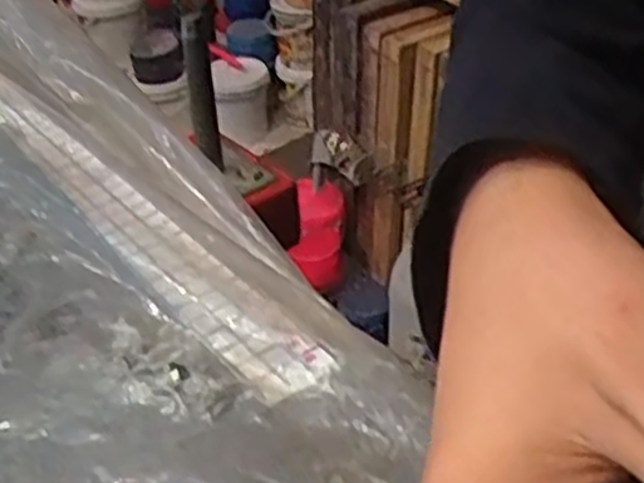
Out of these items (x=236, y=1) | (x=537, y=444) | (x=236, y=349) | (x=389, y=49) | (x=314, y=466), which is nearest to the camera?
(x=537, y=444)

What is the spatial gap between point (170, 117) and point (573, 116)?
142.3cm

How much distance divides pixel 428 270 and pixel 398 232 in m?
1.154

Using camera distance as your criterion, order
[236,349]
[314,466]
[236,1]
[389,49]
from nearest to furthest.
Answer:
[314,466] → [236,349] → [389,49] → [236,1]

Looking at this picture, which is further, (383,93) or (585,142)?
(383,93)

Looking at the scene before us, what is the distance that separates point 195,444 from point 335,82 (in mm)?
1213

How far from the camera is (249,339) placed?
31.0 centimetres

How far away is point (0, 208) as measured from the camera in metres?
0.380

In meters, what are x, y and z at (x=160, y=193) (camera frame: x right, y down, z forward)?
(-0.071, -0.021, 0.387)

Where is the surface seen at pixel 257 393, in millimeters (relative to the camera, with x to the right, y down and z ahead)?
(-21, 50, 289)

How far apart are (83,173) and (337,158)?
3.247ft

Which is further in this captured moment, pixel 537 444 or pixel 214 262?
pixel 214 262

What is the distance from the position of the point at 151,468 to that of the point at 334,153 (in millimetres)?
1141

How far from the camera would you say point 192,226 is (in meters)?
0.365

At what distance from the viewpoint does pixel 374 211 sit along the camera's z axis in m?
1.378

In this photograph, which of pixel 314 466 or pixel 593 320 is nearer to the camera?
pixel 593 320

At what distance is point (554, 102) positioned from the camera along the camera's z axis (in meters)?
0.247

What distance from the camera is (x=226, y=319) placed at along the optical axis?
1.038 ft

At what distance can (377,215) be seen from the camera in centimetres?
138.6

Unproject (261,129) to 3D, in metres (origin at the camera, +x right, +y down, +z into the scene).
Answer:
(-0.112, -0.208, 1.642)

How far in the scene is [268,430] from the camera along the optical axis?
277mm

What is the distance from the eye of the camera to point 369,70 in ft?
4.343

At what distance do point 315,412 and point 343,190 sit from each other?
112.5 cm
